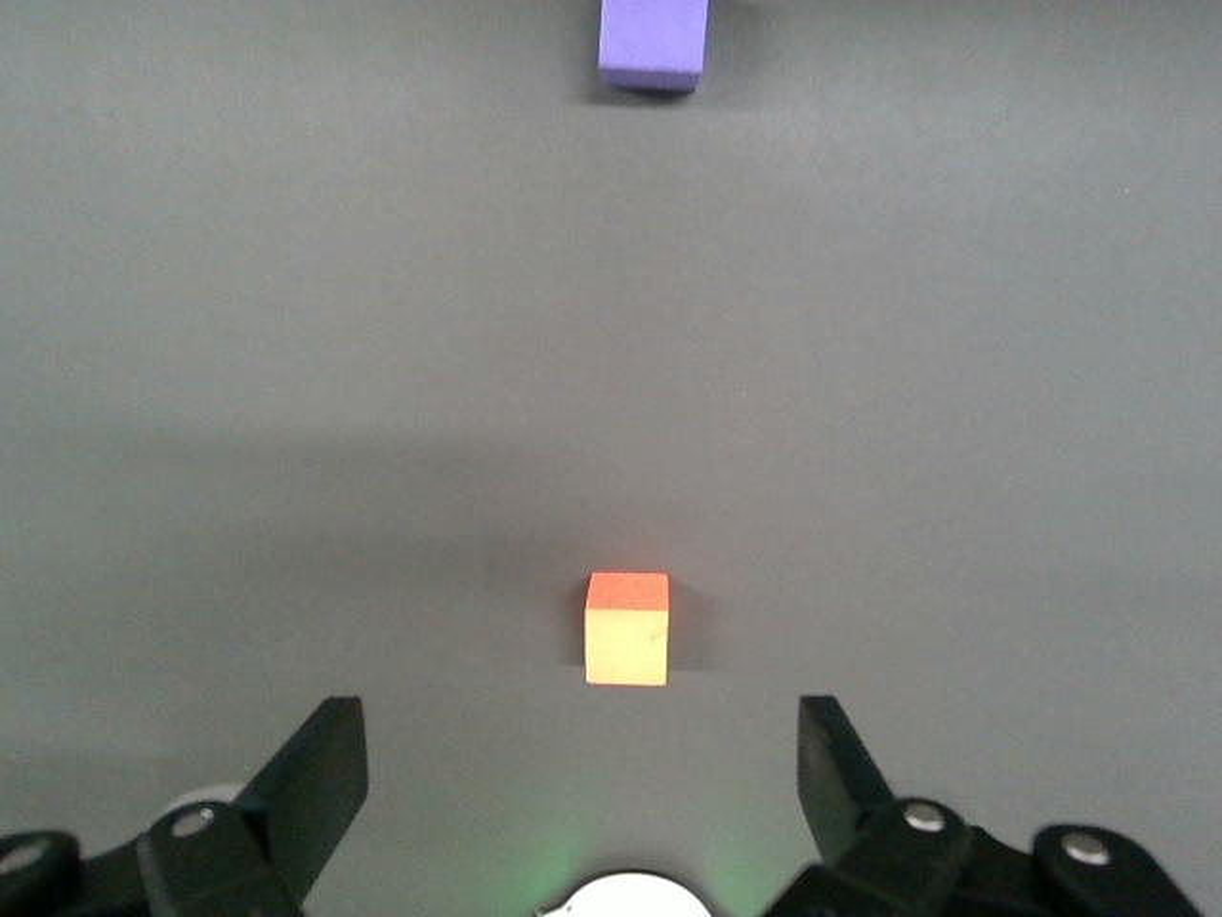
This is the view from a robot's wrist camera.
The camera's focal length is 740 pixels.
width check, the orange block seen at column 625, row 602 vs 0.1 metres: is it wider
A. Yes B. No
B
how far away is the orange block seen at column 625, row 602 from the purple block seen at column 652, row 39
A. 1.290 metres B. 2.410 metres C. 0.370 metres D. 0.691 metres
C
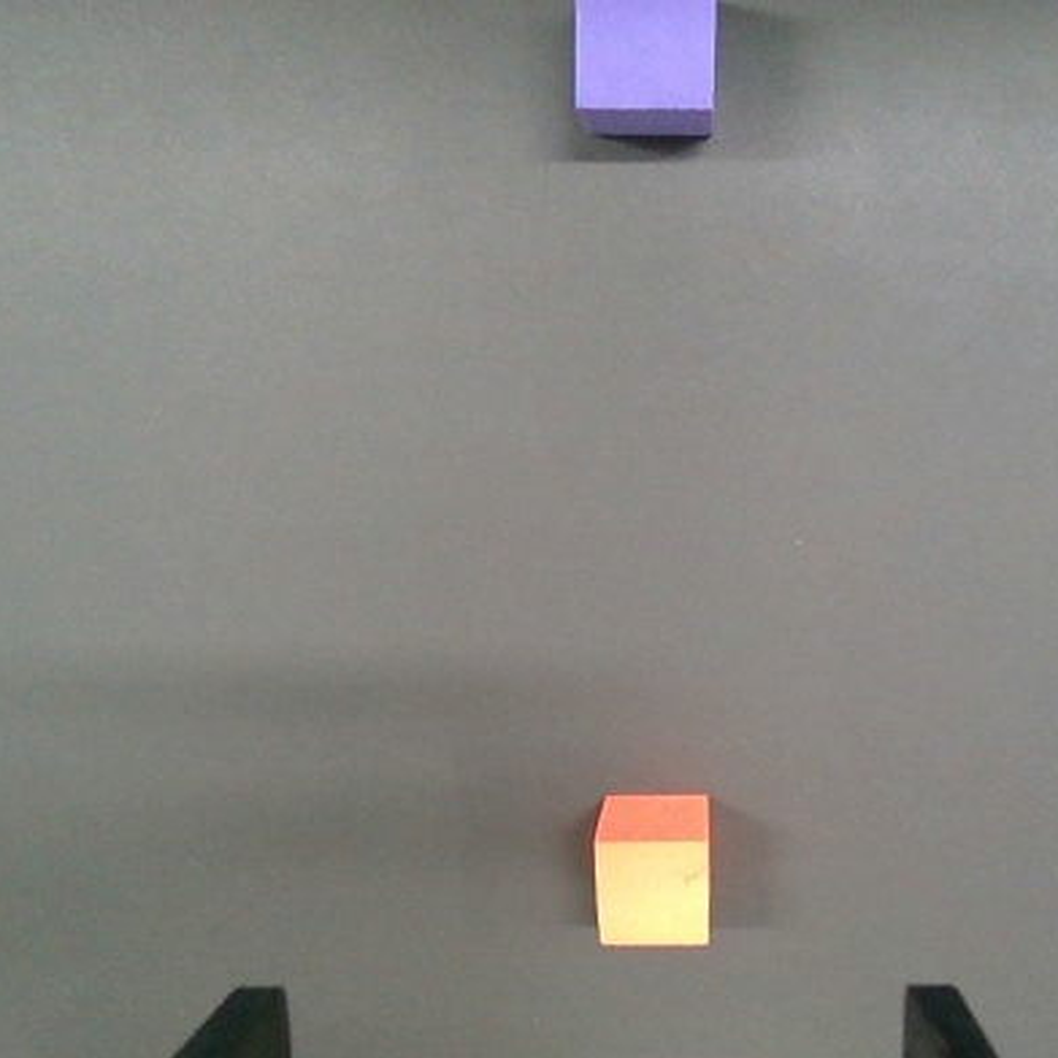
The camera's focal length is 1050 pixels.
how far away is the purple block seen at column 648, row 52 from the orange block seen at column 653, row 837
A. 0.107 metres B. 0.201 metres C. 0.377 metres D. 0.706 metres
C
